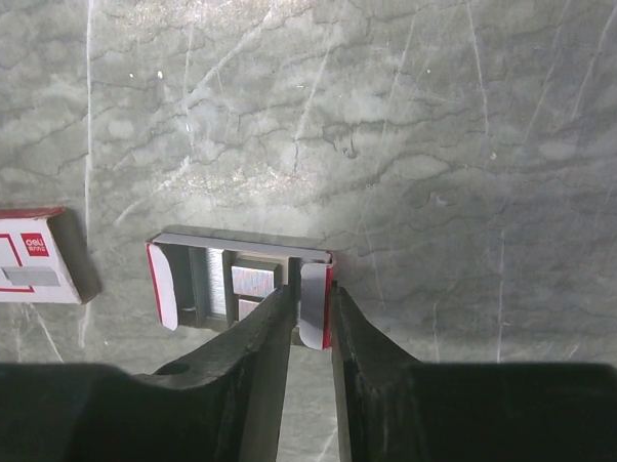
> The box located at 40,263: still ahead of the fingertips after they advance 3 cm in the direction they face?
no
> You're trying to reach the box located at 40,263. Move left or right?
left
